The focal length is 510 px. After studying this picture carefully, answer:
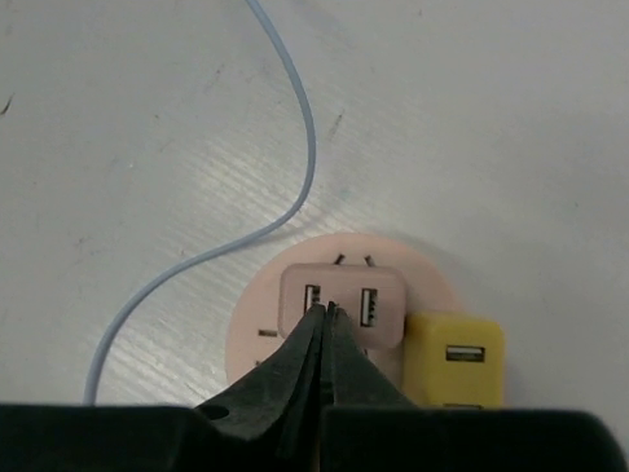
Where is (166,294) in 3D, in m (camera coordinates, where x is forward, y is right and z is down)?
(0.242, -0.070, 0.028)

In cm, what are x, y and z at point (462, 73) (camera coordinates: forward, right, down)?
(24.2, 7.1, -7.8)

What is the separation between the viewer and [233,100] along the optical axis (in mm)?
252

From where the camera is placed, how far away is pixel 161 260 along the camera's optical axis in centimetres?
24.5

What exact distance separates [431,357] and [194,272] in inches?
5.09

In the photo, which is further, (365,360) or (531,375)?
(531,375)

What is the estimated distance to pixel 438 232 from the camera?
23.3 cm

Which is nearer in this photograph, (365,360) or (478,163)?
(365,360)

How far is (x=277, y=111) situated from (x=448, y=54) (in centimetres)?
8.7

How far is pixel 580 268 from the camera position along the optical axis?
0.737ft

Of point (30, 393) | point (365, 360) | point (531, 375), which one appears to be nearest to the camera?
point (365, 360)

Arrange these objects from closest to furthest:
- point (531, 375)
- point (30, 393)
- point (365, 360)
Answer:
point (365, 360) → point (531, 375) → point (30, 393)

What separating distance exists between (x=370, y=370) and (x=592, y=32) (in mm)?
225

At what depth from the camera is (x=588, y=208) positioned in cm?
22.8

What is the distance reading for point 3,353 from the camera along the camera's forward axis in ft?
0.809

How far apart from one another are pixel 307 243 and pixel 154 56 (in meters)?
0.128

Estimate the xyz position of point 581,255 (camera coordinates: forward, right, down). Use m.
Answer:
(0.225, 0.122, 0.009)

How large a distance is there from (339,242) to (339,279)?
2.15 inches

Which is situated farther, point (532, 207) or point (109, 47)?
point (109, 47)

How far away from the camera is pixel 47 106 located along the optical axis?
0.261 m

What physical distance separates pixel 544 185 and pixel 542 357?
7.9 centimetres

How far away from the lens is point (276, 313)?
20.6cm

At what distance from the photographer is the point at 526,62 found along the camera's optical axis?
24.0 cm
